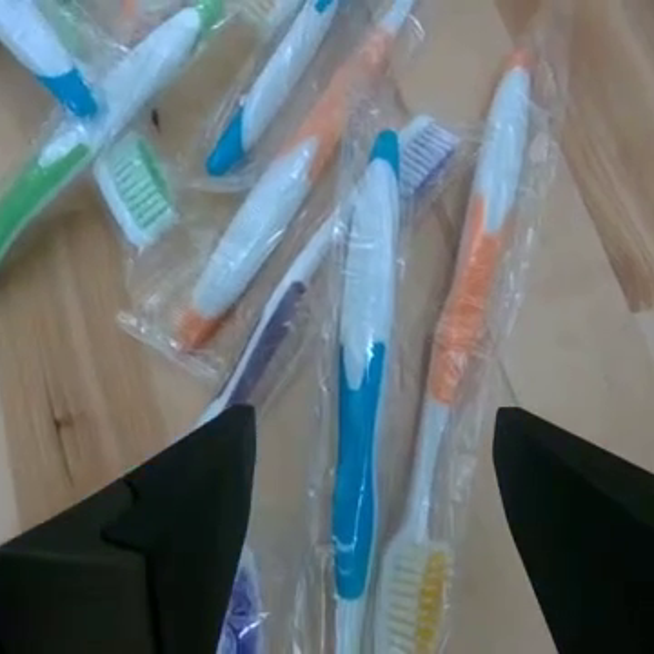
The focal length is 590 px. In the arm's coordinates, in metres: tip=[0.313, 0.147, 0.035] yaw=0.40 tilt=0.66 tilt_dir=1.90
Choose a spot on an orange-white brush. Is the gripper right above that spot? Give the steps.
Orange-white brush: at (467, 346)
Where the gripper would land: (355, 448)
Error right in the image ≈ 0.033 m
Error up in the image ≈ 0.029 m
Image right, in the arm's axes = (cos(yaw), sin(yaw)) = (cos(0.40), sin(0.40)) = (0.921, 0.389)
Image up, in the arm's axes = (-sin(yaw), cos(yaw)) = (-0.389, 0.921)
Move = error right * image right + error up * image up = 0.033 * (0.921, 0.389) + 0.029 * (-0.389, 0.921) = (0.019, 0.040) m
New position = tip + move = (0.313, 0.147) + (0.019, 0.040) = (0.332, 0.187) m
Distance to move = sqrt(0.019^2 + 0.040^2) = 0.044 m
Lined up (within 0.02 m)? 0.044 >= 0.02, so no
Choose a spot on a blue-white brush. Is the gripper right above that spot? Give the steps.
Blue-white brush: at (356, 364)
Where the gripper would land: (355, 448)
Error right in the image ≈ 0.000 m
Error up in the image ≈ 0.021 m
Image right, in the arm's axes = (cos(yaw), sin(yaw)) = (cos(0.40), sin(0.40)) = (0.921, 0.389)
Image up, in the arm's axes = (-sin(yaw), cos(yaw)) = (-0.389, 0.921)
Move = error right * image right + error up * image up = 0.000 * (0.921, 0.389) + 0.021 * (-0.389, 0.921) = (-0.008, 0.019) m
New position = tip + move = (0.313, 0.147) + (-0.008, 0.019) = (0.305, 0.166) m
Distance to move = sqrt((-0.008)^2 + 0.019^2) = 0.021 m
Lined up (within 0.02 m)? 0.021 >= 0.02, so no
